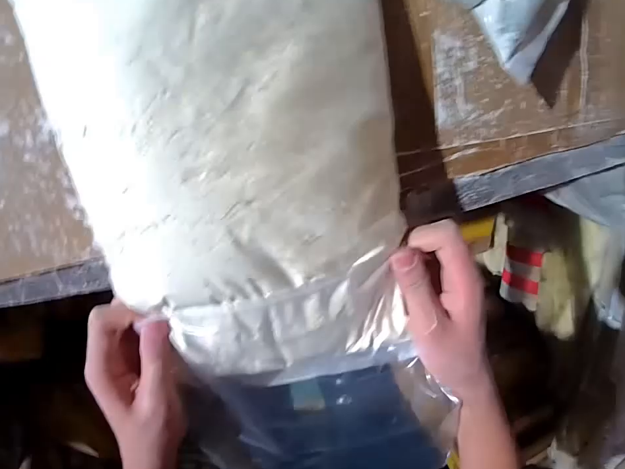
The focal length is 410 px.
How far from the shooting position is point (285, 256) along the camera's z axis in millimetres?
214

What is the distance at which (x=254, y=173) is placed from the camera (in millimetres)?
193

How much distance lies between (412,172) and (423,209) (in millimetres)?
38

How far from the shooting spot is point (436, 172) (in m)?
0.30

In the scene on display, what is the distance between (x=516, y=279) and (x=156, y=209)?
1.02 m

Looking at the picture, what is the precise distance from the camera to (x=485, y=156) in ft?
1.00

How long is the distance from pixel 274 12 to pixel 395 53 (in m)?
0.11

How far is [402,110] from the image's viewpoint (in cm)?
27.0

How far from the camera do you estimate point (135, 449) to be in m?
0.23

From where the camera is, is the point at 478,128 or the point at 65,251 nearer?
the point at 65,251

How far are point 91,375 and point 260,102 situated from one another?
202 mm

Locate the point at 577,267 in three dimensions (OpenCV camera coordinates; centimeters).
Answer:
(58.3, 8.2, 75.7)

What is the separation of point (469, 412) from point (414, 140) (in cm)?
21.5

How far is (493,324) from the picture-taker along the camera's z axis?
1.08 metres

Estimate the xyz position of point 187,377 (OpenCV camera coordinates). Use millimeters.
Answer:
(-85, 101, 261)

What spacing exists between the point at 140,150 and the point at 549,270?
94.6cm

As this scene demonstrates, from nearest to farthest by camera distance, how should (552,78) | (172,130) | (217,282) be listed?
(172,130) → (217,282) → (552,78)

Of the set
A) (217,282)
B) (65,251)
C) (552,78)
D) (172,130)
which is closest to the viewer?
(172,130)

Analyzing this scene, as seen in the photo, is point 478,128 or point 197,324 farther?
point 478,128

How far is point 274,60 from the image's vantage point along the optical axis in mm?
184

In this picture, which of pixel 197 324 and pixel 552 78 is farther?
pixel 552 78

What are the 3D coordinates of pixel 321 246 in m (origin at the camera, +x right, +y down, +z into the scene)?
(0.005, 0.006, 0.220)

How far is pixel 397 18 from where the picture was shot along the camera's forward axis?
239 millimetres
